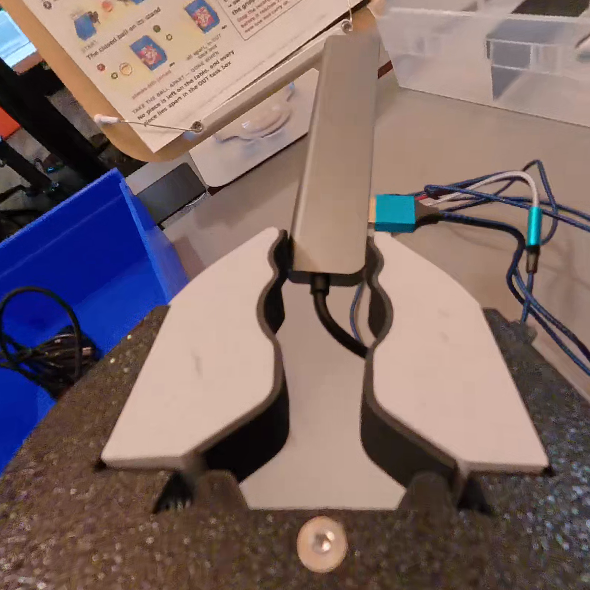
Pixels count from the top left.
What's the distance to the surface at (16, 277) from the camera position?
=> The camera is 45.0 cm from the surface at (16, 277).
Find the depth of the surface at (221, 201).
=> It's 50.0 cm away.
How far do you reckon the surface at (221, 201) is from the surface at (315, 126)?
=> Best guess: 35.7 cm.
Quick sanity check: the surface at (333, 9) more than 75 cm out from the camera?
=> nope
